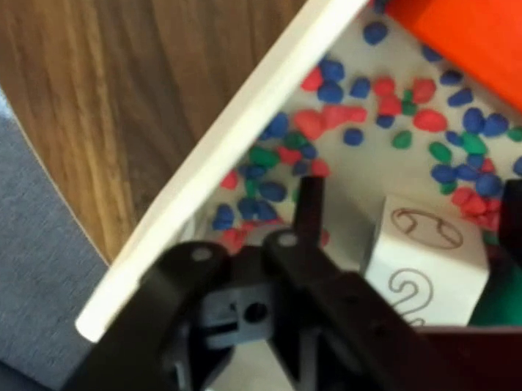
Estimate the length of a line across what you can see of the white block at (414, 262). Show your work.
Physical size ≈ 3.5 cm
Endpoints: (373, 248), (484, 286)
Size in pixels = sqrt((484 - 373)^2 + (286 - 248)^2) = 117 px
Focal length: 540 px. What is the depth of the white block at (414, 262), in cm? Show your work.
Distance from the camera = focal length * physical size / size in pixels = 540 * 3.5 / 117 = 16.2 cm
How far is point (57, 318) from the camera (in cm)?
95.9
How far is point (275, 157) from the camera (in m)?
0.167
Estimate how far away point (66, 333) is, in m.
0.970
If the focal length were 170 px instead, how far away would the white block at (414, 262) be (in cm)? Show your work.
Distance from the camera = focal length * physical size / size in pixels = 170 * 3.5 / 117 = 5.1 cm
